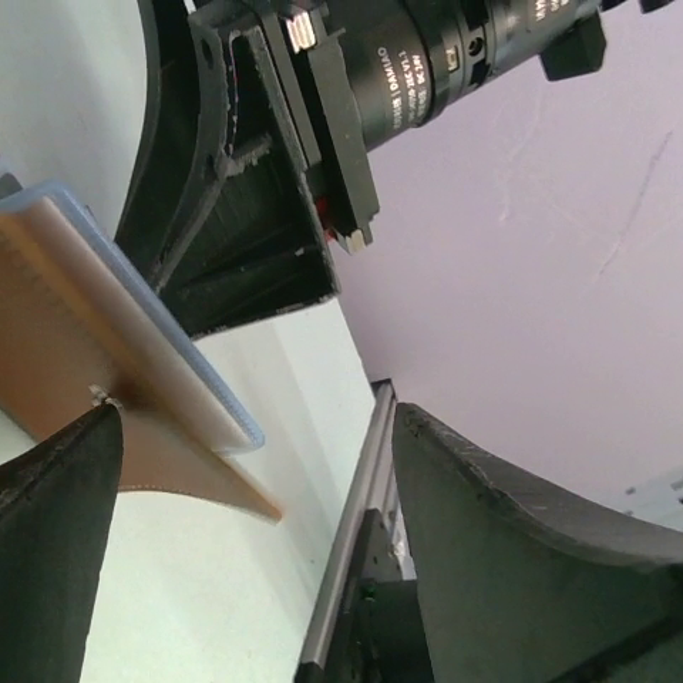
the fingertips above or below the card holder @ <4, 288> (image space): below
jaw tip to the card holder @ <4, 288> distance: 2.6 inches
